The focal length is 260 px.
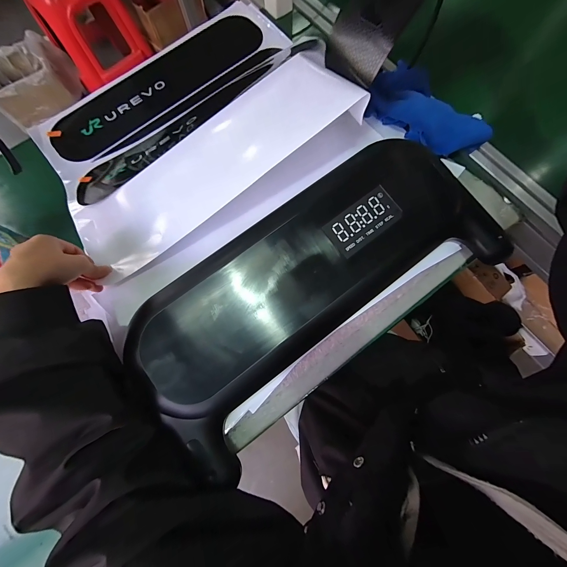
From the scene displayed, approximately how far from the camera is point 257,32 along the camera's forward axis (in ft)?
1.59

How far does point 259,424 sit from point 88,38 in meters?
2.07

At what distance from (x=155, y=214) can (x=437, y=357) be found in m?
0.53

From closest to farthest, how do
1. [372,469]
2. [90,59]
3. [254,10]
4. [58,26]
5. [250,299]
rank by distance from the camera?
[372,469], [250,299], [254,10], [58,26], [90,59]

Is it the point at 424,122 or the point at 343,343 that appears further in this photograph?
the point at 424,122

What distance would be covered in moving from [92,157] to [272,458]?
3.634 feet

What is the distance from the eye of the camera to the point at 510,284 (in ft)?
2.72

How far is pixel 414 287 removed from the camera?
343mm

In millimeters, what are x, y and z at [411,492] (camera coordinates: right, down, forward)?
(97, 158, 198)

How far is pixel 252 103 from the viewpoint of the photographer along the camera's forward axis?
348 mm

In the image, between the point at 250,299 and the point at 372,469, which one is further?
the point at 250,299

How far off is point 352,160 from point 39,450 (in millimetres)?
448

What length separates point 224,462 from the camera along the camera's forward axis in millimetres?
286

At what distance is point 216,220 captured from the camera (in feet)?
1.14

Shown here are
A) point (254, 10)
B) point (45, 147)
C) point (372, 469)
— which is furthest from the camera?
point (254, 10)

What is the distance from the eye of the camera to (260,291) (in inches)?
11.94

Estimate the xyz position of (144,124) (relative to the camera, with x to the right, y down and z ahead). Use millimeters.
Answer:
(-234, -269, 442)

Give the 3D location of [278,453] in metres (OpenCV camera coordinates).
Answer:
(-0.020, 0.673, 1.037)

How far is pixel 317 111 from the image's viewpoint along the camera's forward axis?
329mm

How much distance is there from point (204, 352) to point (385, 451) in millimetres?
201

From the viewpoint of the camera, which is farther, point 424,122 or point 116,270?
point 424,122

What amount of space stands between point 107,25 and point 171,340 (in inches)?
76.02

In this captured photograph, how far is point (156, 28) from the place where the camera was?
1221 mm
